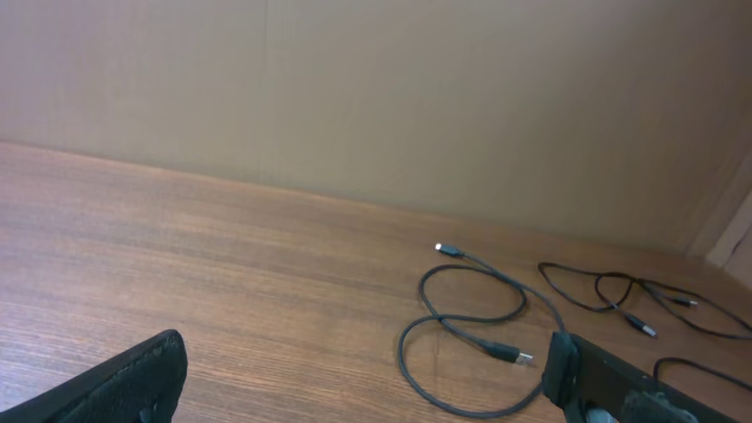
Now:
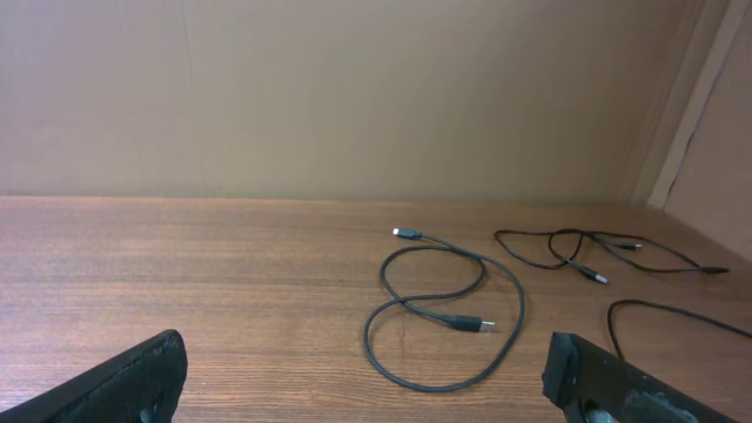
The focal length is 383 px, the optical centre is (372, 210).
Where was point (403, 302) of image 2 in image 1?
[440, 319]
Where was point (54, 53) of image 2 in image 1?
[144, 30]
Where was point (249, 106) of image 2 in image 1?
[313, 102]
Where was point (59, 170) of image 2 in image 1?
[128, 138]
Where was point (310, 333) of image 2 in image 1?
[346, 333]
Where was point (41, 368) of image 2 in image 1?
[96, 321]
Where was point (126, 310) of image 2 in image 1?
[174, 281]
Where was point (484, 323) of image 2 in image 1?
[521, 355]
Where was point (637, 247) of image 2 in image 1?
[692, 304]
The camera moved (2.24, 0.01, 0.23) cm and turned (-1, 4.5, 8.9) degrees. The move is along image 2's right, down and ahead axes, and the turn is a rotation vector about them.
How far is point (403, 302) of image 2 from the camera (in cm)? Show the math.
Match in image 1: (440, 319)
Lens distortion: small
Corrected for the turn = (440, 319) rotated by (1, -4.5, -8.9) degrees = (424, 301)
Parallax in x = 424 − 403 = 21 px
Pixels from centre = 424 − 372 = 52 px
Depth = (focal length × move right − pixels from centre × move ahead) ÷ parallax = (383 × 2.24 − 52 × 0.23) ÷ 21 = (857.92 − 11.96) ÷ 21 = 845.96 ÷ 21 = 40.3 cm
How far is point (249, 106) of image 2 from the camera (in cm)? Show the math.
Match in image 1: (313, 102)
Lens distortion: small
Corrected for the turn = (313, 102) rotated by (1, -4.5, -8.9) degrees = (264, 106)
Parallax in x = 264 − 249 = 15 px
Pixels from centre = 264 − 372 = -108 px
Depth = (focal length × move right − pixels from centre × move ahead) ÷ parallax = (383 × 2.24 − (-108) × 0.23) ÷ 15 = (857.92 − (-24.84)) ÷ 15 = 882.76 ÷ 15 = 58.9 cm
